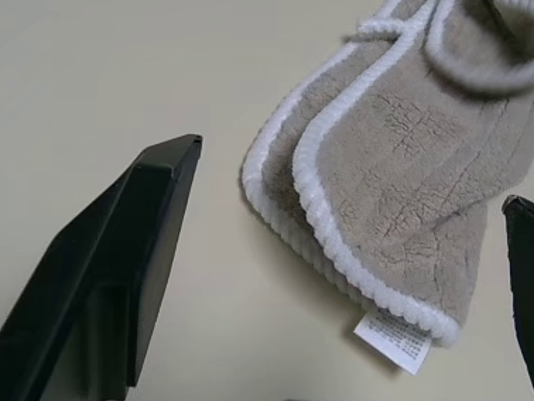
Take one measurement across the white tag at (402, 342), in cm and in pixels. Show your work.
Physical size ≈ 2.8 cm
Edge pixels: (364, 317), (424, 357)
Apparent size = √((424 - 364)² + (357 - 317)²) = 72 px
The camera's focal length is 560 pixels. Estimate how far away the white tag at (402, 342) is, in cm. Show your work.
Distance = focal length · physical size / apparent size = 560 · 2.8 / 72 = 21.8 cm
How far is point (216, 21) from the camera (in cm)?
32.4
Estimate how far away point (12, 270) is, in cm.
21.1
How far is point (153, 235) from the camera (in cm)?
8.6
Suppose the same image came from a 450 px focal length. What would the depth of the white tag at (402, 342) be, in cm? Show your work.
Distance = focal length · physical size / apparent size = 450 · 2.8 / 72 = 17.5 cm
